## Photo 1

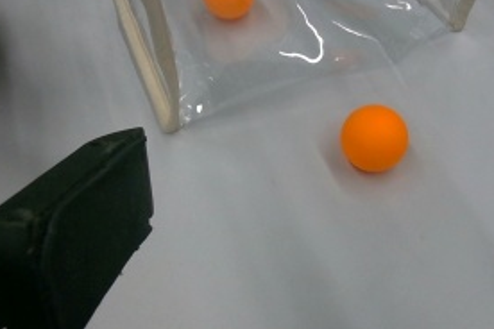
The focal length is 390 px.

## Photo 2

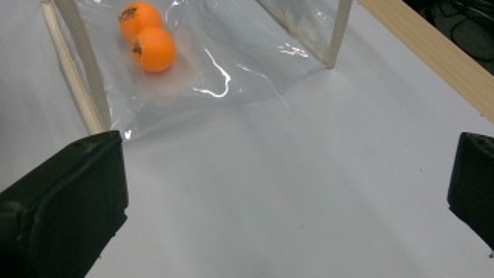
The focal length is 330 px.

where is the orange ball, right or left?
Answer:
left
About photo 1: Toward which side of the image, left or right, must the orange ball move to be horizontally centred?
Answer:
left
